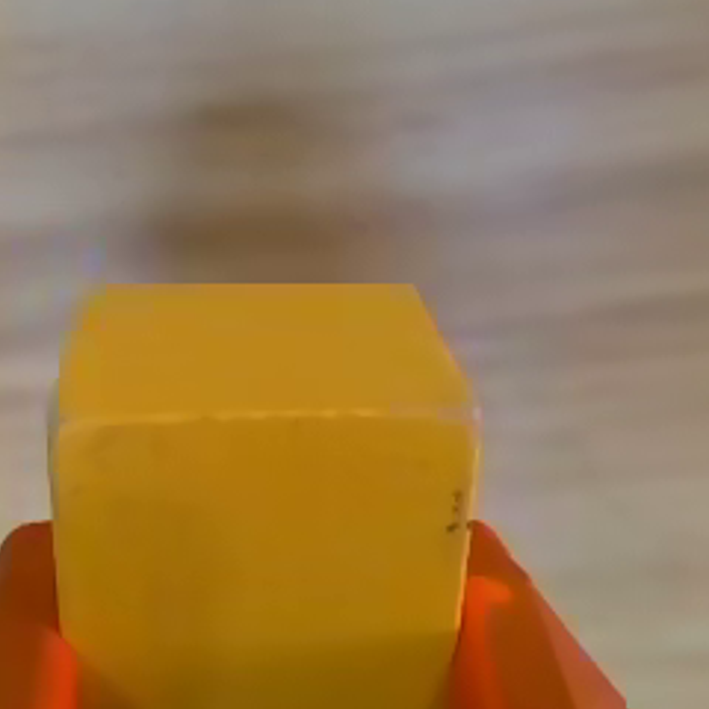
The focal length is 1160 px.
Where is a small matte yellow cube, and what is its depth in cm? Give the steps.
Position in the image: (264, 444)
Opposite edges: (57, 527), (465, 527)
Span in pixels = 465 - 57 = 408 px
Physical span ~ 3.9 cm
Distance from the camera = focal length * physical span / span in pixels = 1160 * 3.9 / 408 = 11.1 cm
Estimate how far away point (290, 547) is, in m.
0.111
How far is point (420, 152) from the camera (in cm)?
19.3
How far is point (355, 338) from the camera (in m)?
0.122
